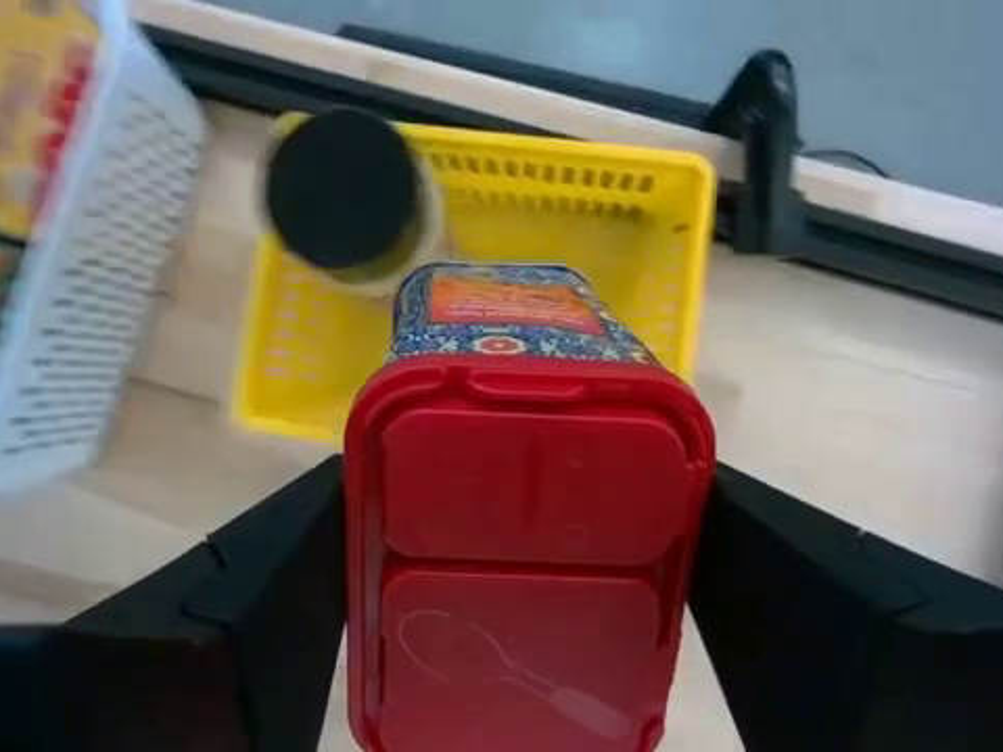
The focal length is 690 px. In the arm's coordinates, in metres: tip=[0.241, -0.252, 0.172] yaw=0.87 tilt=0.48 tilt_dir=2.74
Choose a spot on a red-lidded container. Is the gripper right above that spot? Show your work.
Red-lidded container: at (529, 437)
Going straight down, the gripper lands at: (527, 489)
Error right in the picture ~ 0.002 m
Error up in the picture ~ 0.008 m
Picture right, in the arm's axes = (cos(yaw), sin(yaw)) = (cos(0.87), sin(0.87)) = (0.645, 0.764)
Picture up, in the arm's axes = (-sin(yaw), cos(yaw)) = (-0.764, 0.645)
Move = error right * picture right + error up * picture up = 0.002 * (0.645, 0.764) + 0.008 * (-0.764, 0.645) = (-0.005, 0.007) m
Goal = tip + move = (0.241, -0.252) + (-0.005, 0.007) = (0.236, -0.245) m
Distance to move = sqrt((-0.005)**2 + 0.007**2) = 0.009 m
Lined up (within 0.02 m)? 0.009 < 0.02, so yes
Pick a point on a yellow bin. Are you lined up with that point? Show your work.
Yellow bin: at (594, 207)
Going straight down, the gripper lands at: (527, 489)
Error right in the picture ~ 0.019 m
Error up in the picture ~ 0.098 m
Picture right, in the arm's axes = (cos(yaw), sin(yaw)) = (cos(0.87), sin(0.87)) = (0.645, 0.764)
Picture up, in the arm's axes = (-sin(yaw), cos(yaw)) = (-0.764, 0.645)
Move = error right * picture right + error up * picture up = 0.019 * (0.645, 0.764) + 0.098 * (-0.764, 0.645) = (-0.063, 0.078) m
Goal = tip + move = (0.241, -0.252) + (-0.063, 0.078) = (0.178, -0.174) m
Distance to move = sqrt((-0.063)**2 + 0.078**2) = 0.100 m
Lined up (within 0.02 m)? 0.100 >= 0.02, so no
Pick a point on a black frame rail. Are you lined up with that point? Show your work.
Black frame rail: at (937, 270)
Going straight down, the gripper lands at: (527, 489)
Error right in the picture ~ 0.145 m
Error up in the picture ~ 0.071 m
Picture right, in the arm's axes = (cos(yaw), sin(yaw)) = (cos(0.87), sin(0.87)) = (0.645, 0.764)
Picture up, in the arm's axes = (-sin(yaw), cos(yaw)) = (-0.764, 0.645)
Move = error right * picture right + error up * picture up = 0.145 * (0.645, 0.764) + 0.071 * (-0.764, 0.645) = (0.039, 0.157) m
Goal = tip + move = (0.241, -0.252) + (0.039, 0.157) = (0.280, -0.095) m
Distance to move = sqrt(0.039**2 + 0.157**2) = 0.162 m
Lined up (within 0.02 m)? 0.162 >= 0.02, so no
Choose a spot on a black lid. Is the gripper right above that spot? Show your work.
Black lid: at (343, 180)
Going straight down, the gripper lands at: (527, 489)
Error right in the picture ~ -0.050 m
Error up in the picture ~ 0.074 m
Picture right, in the arm's axes = (cos(yaw), sin(yaw)) = (cos(0.87), sin(0.87)) = (0.645, 0.764)
Picture up, in the arm's axes = (-sin(yaw), cos(yaw)) = (-0.764, 0.645)
Move = error right * picture right + error up * picture up = -0.050 * (0.645, 0.764) + 0.074 * (-0.764, 0.645) = (-0.089, 0.010) m
Goal = tip + move = (0.241, -0.252) + (-0.089, 0.010) = (0.152, -0.242) m
Distance to move = sqrt((-0.089)**2 + 0.010**2) = 0.090 m
Lined up (within 0.02 m)? 0.090 >= 0.02, so no
